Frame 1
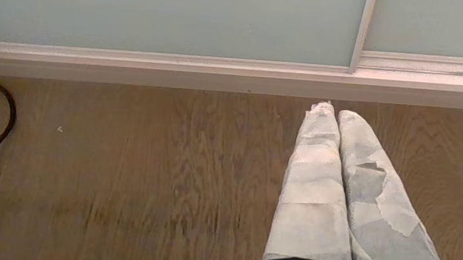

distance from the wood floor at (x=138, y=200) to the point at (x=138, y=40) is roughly 28.5cm
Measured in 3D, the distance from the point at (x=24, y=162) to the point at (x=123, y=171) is 18.1cm.
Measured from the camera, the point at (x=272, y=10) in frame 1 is 65.6cm away.
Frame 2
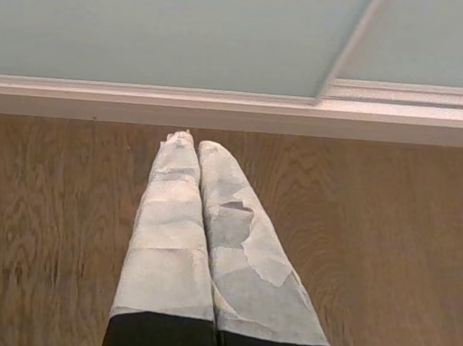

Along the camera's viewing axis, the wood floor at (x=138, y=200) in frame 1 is 76.9cm out.
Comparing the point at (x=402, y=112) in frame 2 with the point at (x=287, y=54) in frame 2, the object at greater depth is the point at (x=402, y=112) in frame 2.
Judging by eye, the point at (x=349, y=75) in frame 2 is 76.6cm from the camera.
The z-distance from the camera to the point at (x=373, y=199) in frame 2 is 86.6cm.
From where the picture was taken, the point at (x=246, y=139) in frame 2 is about 86.3cm away.
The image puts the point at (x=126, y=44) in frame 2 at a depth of 67.7cm.
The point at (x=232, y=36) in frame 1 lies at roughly 72.9cm from the camera.
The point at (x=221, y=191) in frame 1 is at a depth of 76.4cm.
